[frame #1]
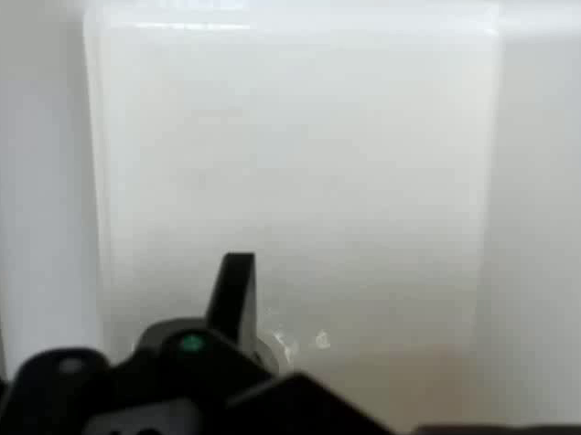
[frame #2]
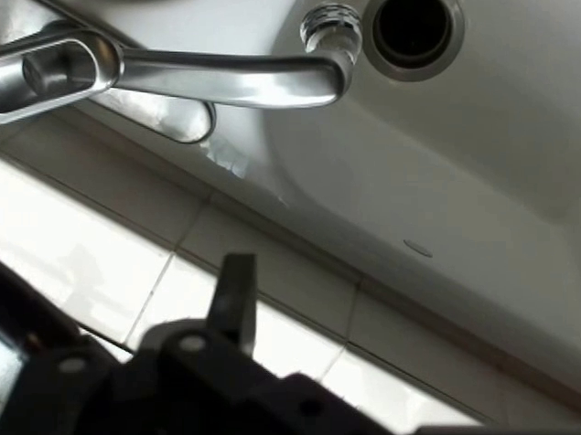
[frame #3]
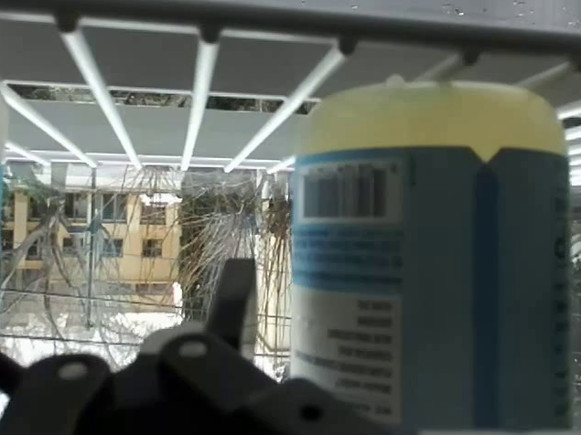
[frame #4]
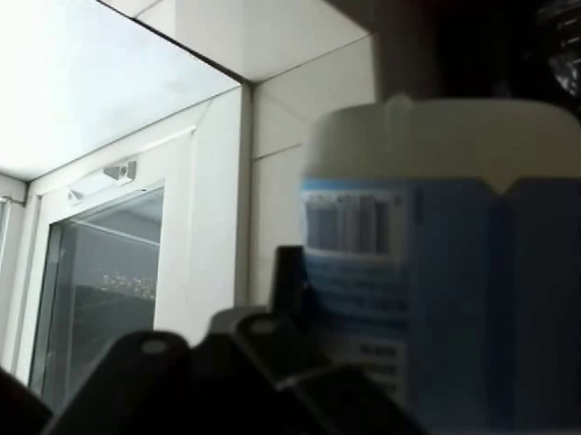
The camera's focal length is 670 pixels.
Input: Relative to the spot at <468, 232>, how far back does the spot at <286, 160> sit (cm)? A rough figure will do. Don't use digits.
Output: thirty-eight centimetres
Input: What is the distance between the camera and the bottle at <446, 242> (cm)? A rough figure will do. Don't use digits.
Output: thirteen centimetres
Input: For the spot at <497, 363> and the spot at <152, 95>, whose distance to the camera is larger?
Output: the spot at <152, 95>
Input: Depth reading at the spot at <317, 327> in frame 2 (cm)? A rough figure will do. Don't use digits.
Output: fifty-four centimetres
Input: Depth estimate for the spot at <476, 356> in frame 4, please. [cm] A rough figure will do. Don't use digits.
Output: thirteen centimetres
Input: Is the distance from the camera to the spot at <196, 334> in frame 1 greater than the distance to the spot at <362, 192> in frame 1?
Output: no
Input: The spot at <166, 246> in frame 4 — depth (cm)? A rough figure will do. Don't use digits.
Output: fifty-seven centimetres
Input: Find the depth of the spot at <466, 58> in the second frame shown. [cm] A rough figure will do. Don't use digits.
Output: seventy-five centimetres
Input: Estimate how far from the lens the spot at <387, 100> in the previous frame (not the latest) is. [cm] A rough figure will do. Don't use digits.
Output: fourteen centimetres
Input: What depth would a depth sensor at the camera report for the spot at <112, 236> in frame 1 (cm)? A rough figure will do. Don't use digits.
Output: sixty-two centimetres
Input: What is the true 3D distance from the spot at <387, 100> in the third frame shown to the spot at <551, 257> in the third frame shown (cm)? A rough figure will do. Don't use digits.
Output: five centimetres
